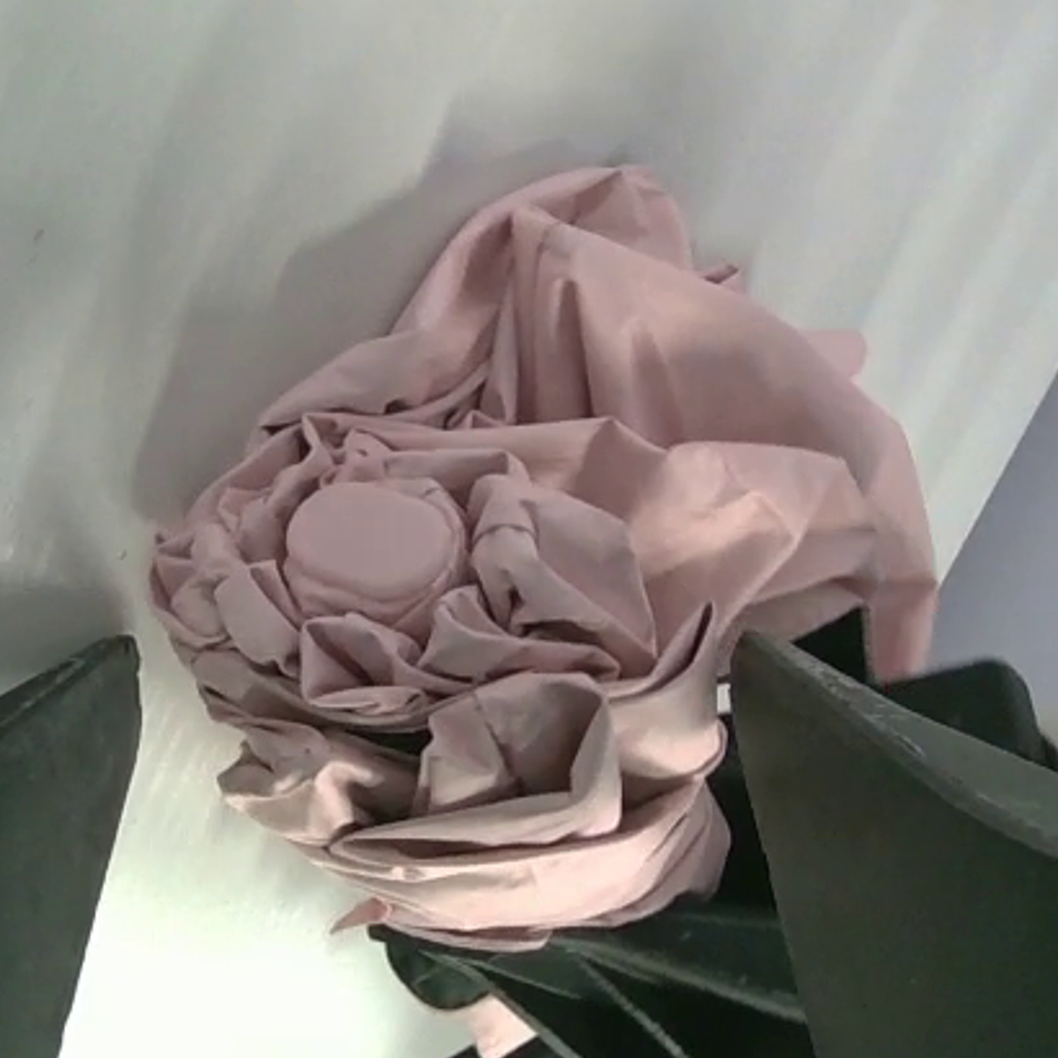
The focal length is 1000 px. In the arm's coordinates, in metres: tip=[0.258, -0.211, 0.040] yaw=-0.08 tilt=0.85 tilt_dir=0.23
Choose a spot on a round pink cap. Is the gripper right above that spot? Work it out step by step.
Round pink cap: pixel (372, 543)
Where the gripper would land: (426, 643)
Gap right in the picture ≈ -0.006 m
Gap up in the picture ≈ 0.020 m
Picture right, in the arm's axes = (cos(yaw), sin(yaw)) = (cos(-0.08), sin(-0.08)) = (0.997, -0.080)
Picture up, in the arm's axes = (-sin(yaw), cos(yaw)) = (0.080, 0.997)
Move = gap right × picture right + gap up × picture up = -0.006 × (0.997, -0.080) + 0.020 × (0.080, 0.997) = (-0.004, 0.020) m
New position = tip + move = (0.258, -0.211) + (-0.004, 0.020) = (0.254, -0.191) m
Distance to move = √((-0.004)² + 0.020²) = 0.02040 m
Lined up (within 0.02 m)? 0.02040 ≥ 0.02, so no
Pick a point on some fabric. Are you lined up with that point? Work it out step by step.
Fabric: pixel (514, 607)
Where the gripper would land: (426, 643)
Gap right in the picture ≈ 0.002 m
Gap up in the picture ≈ 0.013 m
Picture right, in the arm's axes = (cos(yaw), sin(yaw)) = (cos(-0.08), sin(-0.08)) = (0.997, -0.080)
Picture up, in the arm's axes = (-sin(yaw), cos(yaw)) = (0.080, 0.997)
Move = gap right × picture right + gap up × picture up = 0.002 × (0.997, -0.080) + 0.013 × (0.080, 0.997) = (0.003, 0.013) m
New position = tip + move = (0.258, -0.211) + (0.003, 0.013) = (0.261, -0.198) m
Distance to move = √(0.003² + 0.013²) = 0.013 m
Lined up (within 0.02 m)? 0.013 < 0.02, so yes
